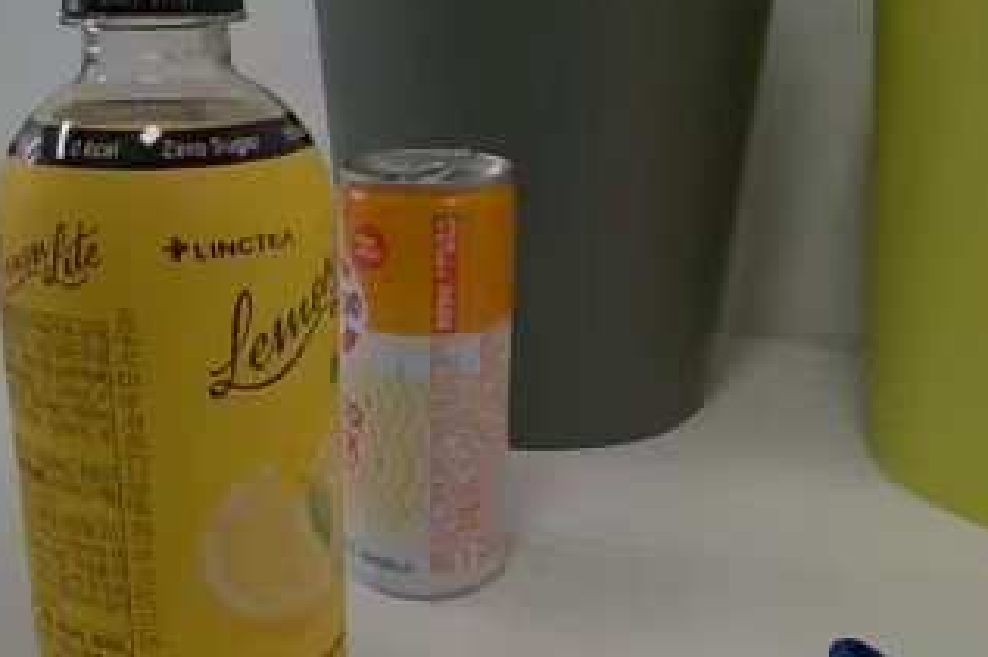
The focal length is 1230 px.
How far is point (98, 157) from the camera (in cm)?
20.1
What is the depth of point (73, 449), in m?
0.214
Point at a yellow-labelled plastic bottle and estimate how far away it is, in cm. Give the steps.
Position in the image: (194, 459)
Edges: (13, 427), (334, 413)
Span in the image = sqrt((334 - 13)^2 + (427 - 413)^2) = 321 px
Real span: about 5.9 cm
Distance = focal length * real span / span in the image = 1230 * 5.9 / 321 = 22.6 cm
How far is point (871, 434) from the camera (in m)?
0.487
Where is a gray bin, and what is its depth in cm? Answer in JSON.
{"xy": [550, 119], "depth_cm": 44.3}
